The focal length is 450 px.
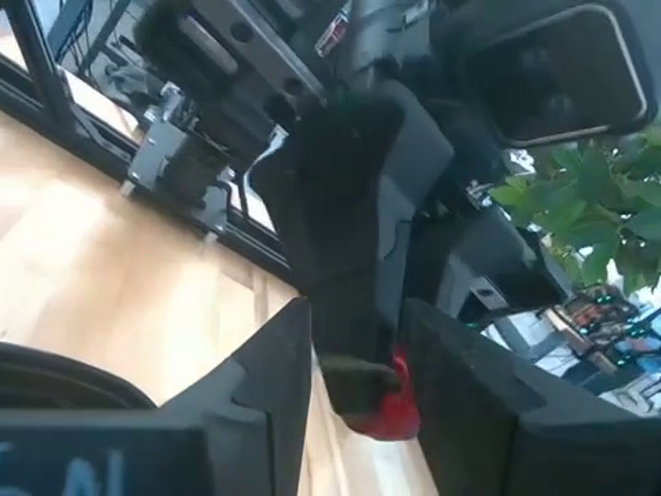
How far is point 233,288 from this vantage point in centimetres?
49.5

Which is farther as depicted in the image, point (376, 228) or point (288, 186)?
point (288, 186)

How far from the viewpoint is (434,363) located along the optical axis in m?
0.086

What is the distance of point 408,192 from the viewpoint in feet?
0.457

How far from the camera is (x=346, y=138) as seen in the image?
0.142 m

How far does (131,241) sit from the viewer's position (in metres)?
0.426

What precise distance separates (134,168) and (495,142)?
411mm

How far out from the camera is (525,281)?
0.184 meters

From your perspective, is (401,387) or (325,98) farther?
(325,98)

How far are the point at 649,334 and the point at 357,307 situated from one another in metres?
3.770

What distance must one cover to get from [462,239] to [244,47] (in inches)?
3.76

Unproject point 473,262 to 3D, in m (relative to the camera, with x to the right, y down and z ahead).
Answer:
(0.051, 0.005, 0.163)

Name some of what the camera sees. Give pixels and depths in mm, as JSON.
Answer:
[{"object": "strawberry", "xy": [393, 408], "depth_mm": 117}]

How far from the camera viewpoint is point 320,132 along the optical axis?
0.484 ft

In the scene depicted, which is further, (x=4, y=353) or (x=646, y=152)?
(x=646, y=152)

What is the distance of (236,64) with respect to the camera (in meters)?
0.146

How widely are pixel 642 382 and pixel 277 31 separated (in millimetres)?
3933

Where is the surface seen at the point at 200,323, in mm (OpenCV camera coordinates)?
(-122, 70, 415)
